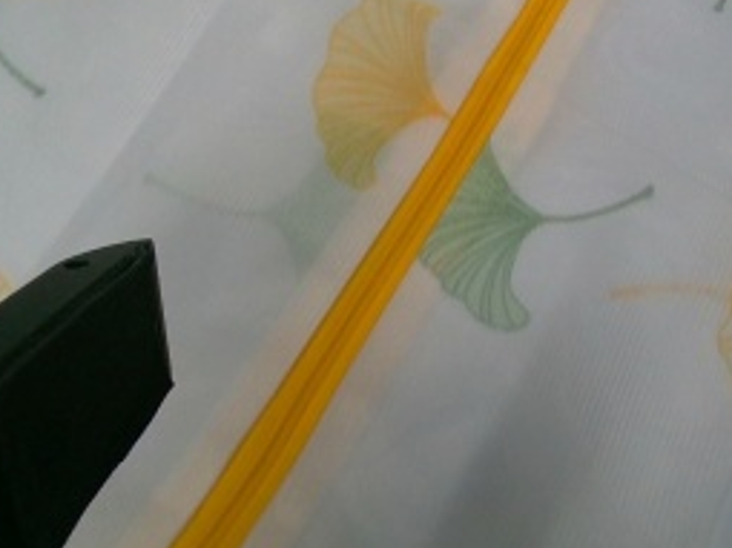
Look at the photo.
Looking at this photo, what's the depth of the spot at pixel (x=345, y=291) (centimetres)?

14.8 centimetres.

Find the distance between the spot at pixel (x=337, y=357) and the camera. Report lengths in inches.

5.7 inches.

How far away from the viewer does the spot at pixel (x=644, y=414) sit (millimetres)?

139 millimetres.

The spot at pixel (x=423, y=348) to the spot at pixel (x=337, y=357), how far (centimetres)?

2.0 centimetres.

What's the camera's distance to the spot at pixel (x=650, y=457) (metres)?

0.137 metres.

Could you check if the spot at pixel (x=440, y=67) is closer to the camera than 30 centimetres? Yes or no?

Yes.

